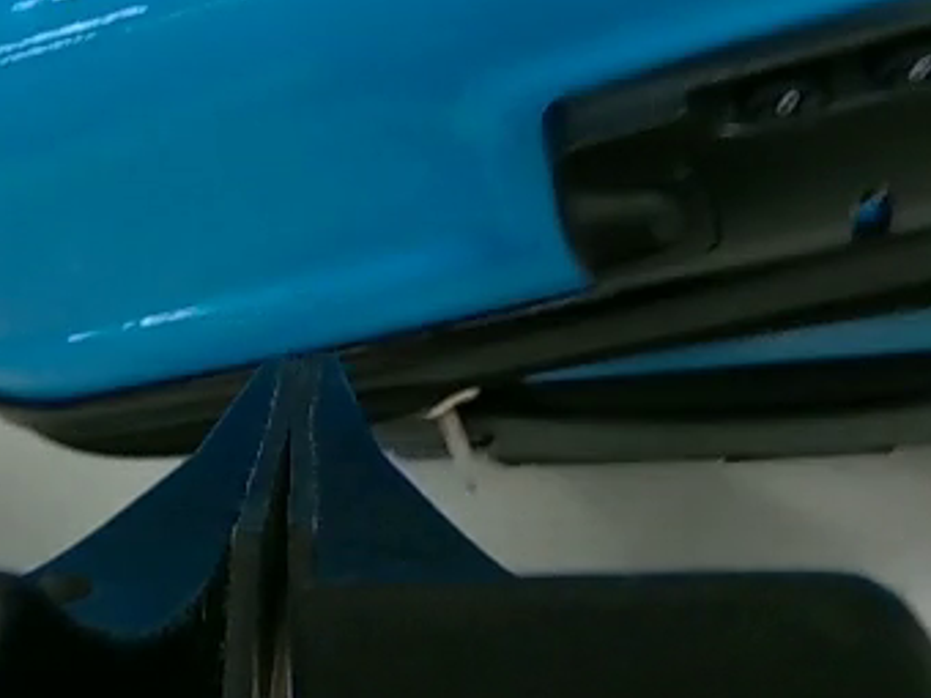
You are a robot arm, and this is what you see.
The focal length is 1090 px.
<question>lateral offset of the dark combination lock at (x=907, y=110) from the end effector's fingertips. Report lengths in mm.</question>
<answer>87 millimetres to the right</answer>
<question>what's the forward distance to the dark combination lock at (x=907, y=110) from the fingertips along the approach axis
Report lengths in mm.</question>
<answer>32 millimetres</answer>
